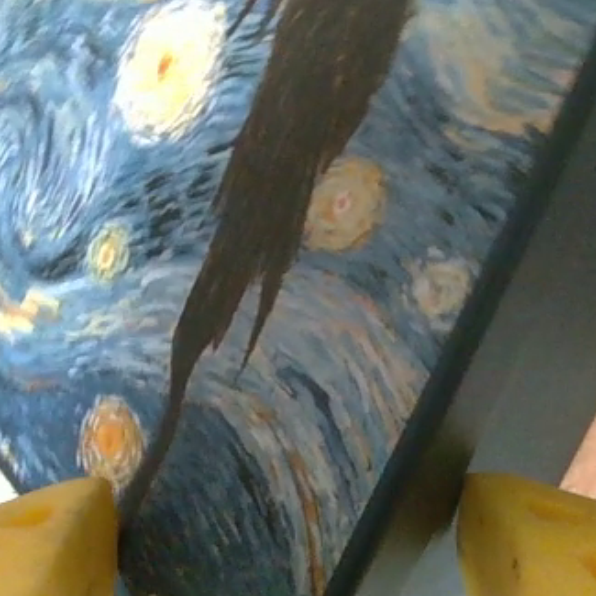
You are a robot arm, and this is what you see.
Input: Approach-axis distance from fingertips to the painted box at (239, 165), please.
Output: ~1.7 cm
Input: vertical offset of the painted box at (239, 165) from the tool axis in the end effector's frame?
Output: 4.1 cm up
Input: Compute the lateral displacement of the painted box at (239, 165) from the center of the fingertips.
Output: 0.6 cm to the left
